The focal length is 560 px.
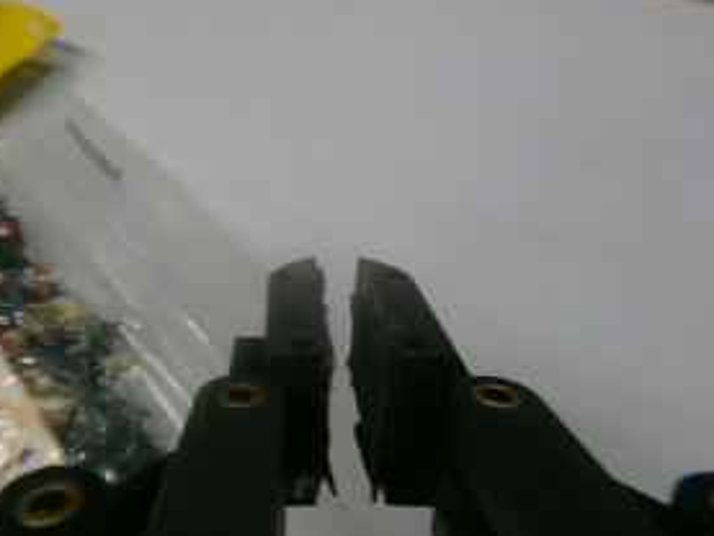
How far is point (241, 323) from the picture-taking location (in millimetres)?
168

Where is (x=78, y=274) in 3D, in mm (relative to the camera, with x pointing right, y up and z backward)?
(-94, -2, -178)

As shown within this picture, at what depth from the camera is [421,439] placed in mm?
77

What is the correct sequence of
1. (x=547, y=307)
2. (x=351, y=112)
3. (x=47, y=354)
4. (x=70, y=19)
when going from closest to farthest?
(x=47, y=354) → (x=547, y=307) → (x=351, y=112) → (x=70, y=19)

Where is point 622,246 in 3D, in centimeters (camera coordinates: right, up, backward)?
(8.2, 0.7, -18.9)

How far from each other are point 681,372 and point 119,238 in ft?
0.58

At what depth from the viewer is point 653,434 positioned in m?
0.15

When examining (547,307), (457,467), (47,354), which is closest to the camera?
(457,467)

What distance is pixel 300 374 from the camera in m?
0.07

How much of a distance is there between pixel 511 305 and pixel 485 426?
11.2 centimetres

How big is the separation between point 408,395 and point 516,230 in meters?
0.13

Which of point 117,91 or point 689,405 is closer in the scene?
point 689,405

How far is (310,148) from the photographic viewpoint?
215mm

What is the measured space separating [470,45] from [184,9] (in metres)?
0.14

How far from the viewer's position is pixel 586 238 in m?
0.19

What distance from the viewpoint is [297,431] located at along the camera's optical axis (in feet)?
0.24

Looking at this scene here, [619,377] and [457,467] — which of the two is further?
[619,377]

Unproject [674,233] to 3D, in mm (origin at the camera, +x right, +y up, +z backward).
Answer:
(99, 11, -193)

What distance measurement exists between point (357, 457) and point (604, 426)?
0.216 feet

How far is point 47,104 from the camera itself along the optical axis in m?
0.23

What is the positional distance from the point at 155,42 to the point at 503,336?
8.20 inches

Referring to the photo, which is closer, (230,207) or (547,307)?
(547,307)

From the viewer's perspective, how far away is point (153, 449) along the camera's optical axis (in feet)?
0.46
